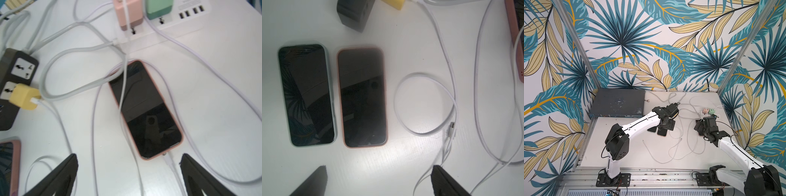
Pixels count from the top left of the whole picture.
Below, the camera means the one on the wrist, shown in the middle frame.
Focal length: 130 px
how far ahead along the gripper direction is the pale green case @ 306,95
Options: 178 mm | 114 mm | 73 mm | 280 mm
114 mm
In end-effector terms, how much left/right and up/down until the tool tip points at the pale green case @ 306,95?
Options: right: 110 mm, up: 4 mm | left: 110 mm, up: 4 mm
left: 110 mm, up: 4 mm
